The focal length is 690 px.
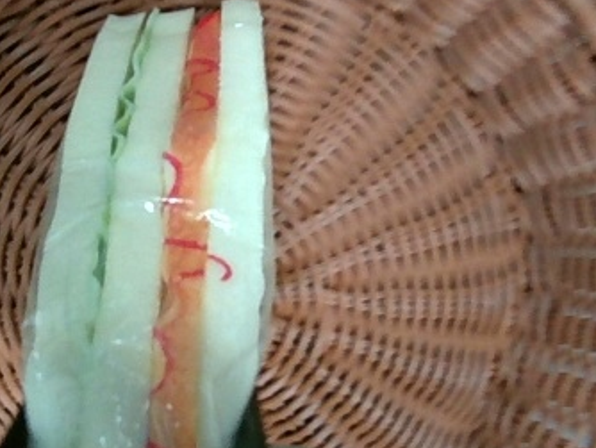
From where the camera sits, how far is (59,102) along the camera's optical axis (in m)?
0.218

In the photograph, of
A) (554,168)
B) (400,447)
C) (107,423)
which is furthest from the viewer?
(400,447)

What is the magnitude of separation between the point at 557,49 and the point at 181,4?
113mm

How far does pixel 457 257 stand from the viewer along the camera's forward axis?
238 mm

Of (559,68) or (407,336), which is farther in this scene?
(407,336)

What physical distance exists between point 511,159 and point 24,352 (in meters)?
0.164

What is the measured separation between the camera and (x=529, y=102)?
0.216 meters

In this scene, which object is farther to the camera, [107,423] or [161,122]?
[161,122]

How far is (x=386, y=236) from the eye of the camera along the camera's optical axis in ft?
0.762

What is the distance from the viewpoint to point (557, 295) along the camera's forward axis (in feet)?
0.774

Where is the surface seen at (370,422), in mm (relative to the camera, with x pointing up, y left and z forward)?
(-68, -25, 246)

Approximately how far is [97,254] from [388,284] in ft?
0.384

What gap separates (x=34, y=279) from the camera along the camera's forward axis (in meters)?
0.148

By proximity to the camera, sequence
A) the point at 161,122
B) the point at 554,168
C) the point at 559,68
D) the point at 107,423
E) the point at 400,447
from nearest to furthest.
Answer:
1. the point at 107,423
2. the point at 161,122
3. the point at 559,68
4. the point at 554,168
5. the point at 400,447

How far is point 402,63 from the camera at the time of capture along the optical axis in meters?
0.224

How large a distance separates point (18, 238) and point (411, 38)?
0.475ft

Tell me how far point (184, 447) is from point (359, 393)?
0.119 meters

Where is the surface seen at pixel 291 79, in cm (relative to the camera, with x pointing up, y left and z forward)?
(4.6, 0.2, 21.9)

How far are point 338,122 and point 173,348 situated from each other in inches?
4.33

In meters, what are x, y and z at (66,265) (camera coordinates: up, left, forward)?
(-0.009, 0.049, 0.144)

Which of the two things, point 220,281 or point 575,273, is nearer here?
point 220,281

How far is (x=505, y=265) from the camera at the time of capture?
0.792 ft

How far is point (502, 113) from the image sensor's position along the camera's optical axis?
8.85 inches
